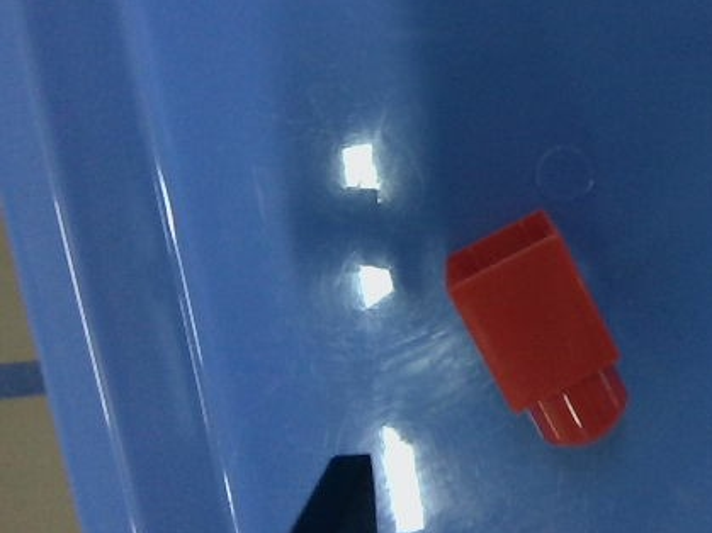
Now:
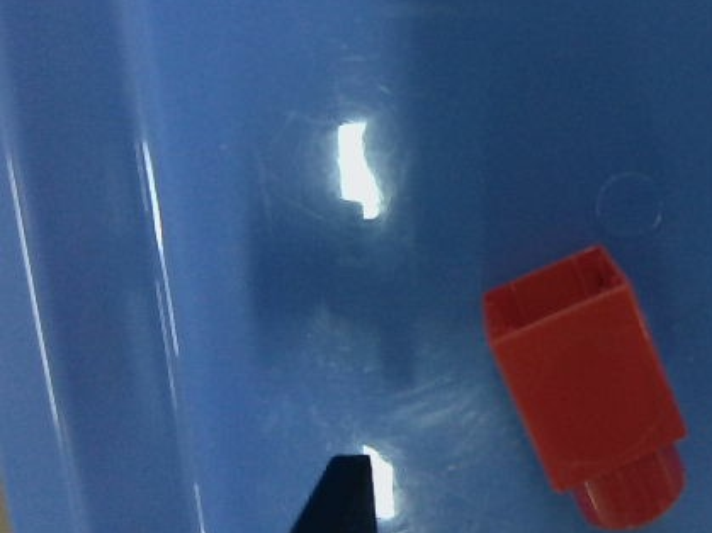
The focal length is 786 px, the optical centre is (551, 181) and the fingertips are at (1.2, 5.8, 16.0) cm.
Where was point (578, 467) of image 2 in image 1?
[530, 391]
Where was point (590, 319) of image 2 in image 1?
[526, 266]
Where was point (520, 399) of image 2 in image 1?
[476, 335]
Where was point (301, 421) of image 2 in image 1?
[303, 379]
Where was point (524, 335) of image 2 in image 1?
[473, 281]
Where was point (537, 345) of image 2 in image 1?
[485, 289]
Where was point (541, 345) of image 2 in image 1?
[488, 289]
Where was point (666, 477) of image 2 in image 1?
[610, 395]
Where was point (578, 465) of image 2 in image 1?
[530, 389]
